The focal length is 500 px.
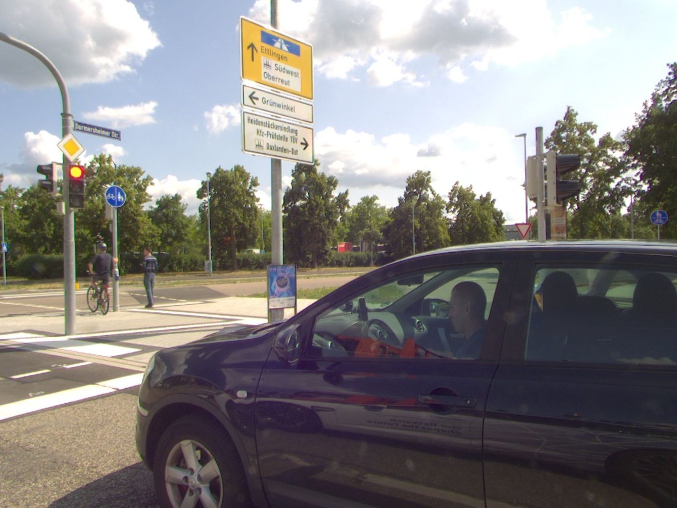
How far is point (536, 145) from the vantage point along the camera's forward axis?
24.6 feet

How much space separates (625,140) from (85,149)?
34342 millimetres

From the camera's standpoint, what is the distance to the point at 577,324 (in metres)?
3.07

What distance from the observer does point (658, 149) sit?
108ft

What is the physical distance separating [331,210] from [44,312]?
39343 millimetres

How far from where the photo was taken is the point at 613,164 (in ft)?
115

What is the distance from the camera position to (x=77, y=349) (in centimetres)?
817

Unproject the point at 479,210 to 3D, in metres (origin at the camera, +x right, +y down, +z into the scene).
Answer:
(21.17, -6.27, 74.65)

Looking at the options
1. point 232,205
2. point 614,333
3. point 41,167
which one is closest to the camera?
point 614,333

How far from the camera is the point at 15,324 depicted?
1094 cm

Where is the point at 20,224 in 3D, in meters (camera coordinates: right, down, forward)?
(-34.36, -3.05, 53.59)

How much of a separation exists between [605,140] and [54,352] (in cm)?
3540

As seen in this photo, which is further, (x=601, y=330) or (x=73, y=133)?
(x=73, y=133)

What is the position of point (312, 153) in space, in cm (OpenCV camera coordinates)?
(-57, -212, 1097)

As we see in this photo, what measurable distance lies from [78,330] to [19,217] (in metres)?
51.4

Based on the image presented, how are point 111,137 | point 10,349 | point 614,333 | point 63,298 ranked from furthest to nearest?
point 63,298 > point 111,137 > point 10,349 > point 614,333

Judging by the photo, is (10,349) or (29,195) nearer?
(10,349)

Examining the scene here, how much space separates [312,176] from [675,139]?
3192 centimetres

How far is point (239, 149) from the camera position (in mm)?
9663

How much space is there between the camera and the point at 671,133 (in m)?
29.3

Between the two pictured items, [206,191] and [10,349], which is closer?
[10,349]

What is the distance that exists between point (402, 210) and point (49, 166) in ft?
189

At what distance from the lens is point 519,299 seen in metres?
1.95
